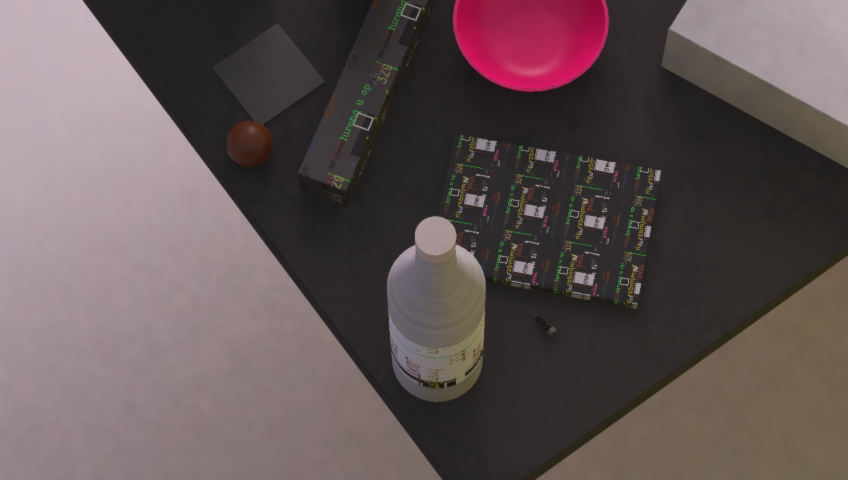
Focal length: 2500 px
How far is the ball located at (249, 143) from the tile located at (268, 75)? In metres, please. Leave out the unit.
0.09
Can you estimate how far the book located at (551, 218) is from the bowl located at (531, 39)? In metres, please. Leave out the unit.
0.17
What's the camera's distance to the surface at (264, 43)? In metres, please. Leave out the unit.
2.19
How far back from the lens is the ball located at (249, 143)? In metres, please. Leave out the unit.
2.12
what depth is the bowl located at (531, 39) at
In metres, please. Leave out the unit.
2.19
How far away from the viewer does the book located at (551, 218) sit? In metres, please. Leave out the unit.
2.12
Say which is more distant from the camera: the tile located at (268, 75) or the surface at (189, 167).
surface at (189, 167)
